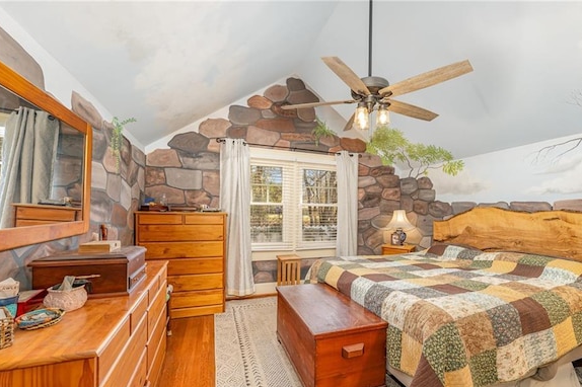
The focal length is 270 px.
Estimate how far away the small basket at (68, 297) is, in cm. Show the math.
Edge pixels: (43, 301), (88, 297)
Physical size ≈ 20.0 cm
Size in the image = √((88 − 43)² + (301 − 297)²) = 45 px
Depth = focal length × physical size / size in the image = 270 × 20.0 / 45 = 120.0 cm
